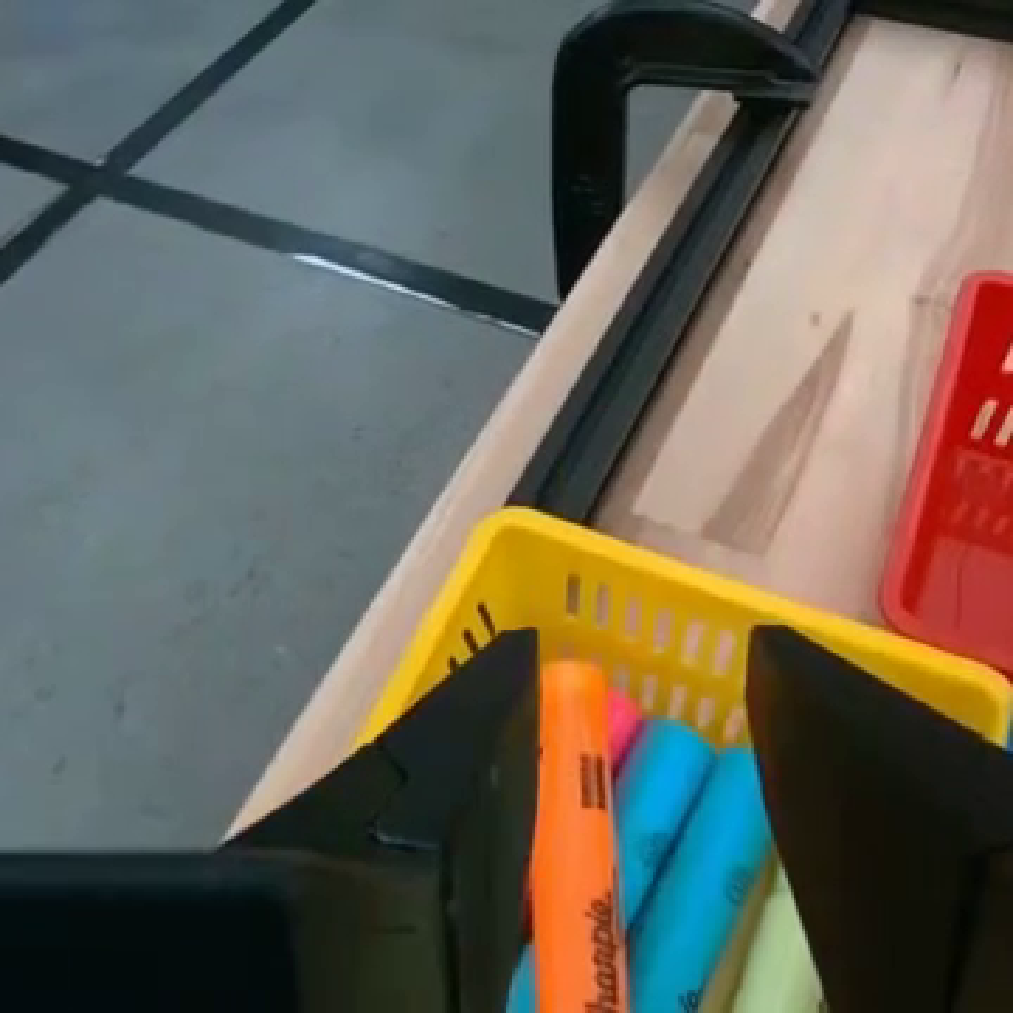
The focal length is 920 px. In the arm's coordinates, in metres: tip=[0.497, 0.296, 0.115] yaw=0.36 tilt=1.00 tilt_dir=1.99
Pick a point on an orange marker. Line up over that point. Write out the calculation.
Orange marker: pixel (569, 828)
Where the gripper would land: (665, 891)
Offset right in the picture: about -0.018 m
Offset up in the picture: about 0.009 m
Picture right, in the arm's axes = (cos(yaw), sin(yaw)) = (cos(0.36), sin(0.36)) = (0.936, 0.352)
Picture up, in the arm's axes = (-sin(yaw), cos(yaw)) = (-0.352, 0.936)
Move = offset right * picture right + offset up * picture up = -0.018 * (0.936, 0.352) + 0.009 * (-0.352, 0.936) = (-0.020, 0.002) m
Goal = tip + move = (0.497, 0.296) + (-0.020, 0.002) = (0.477, 0.298) m
Distance to move = sqrt((-0.020)^2 + 0.002^2) = 0.02010 m
Lined up before the move (within 0.02 m)? 0.02010 >= 0.02, so no
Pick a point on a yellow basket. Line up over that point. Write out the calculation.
Yellow basket: pixel (510, 575)
Where the gripper would land: (665, 891)
Offset right in the picture: about -0.030 m
Offset up in the picture: about 0.062 m
Picture right, in the arm's axes = (cos(yaw), sin(yaw)) = (cos(0.36), sin(0.36)) = (0.936, 0.352)
Picture up, in the arm's axes = (-sin(yaw), cos(yaw)) = (-0.352, 0.936)
Move = offset right * picture right + offset up * picture up = -0.030 * (0.936, 0.352) + 0.062 * (-0.352, 0.936) = (-0.050, 0.047) m
Goal = tip + move = (0.497, 0.296) + (-0.050, 0.047) = (0.447, 0.343) m
Distance to move = sqrt((-0.050)^2 + 0.047^2) = 0.069 m
Lined up before the move (within 0.02 m)? 0.069 >= 0.02, so no
